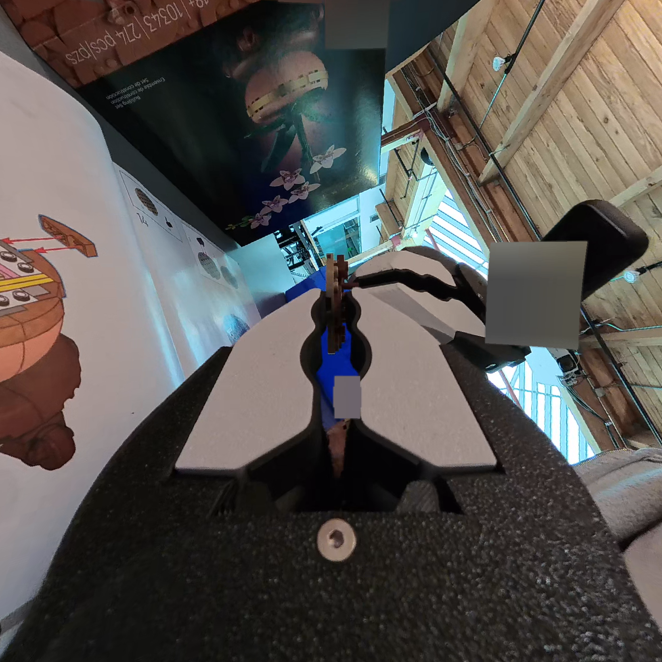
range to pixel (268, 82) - 0.21 m
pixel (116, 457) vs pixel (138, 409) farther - pixel (138, 409)
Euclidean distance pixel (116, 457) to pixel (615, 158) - 3.97 m
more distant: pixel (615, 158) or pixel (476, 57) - pixel (476, 57)
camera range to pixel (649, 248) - 2.82 m
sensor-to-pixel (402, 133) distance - 4.56 m
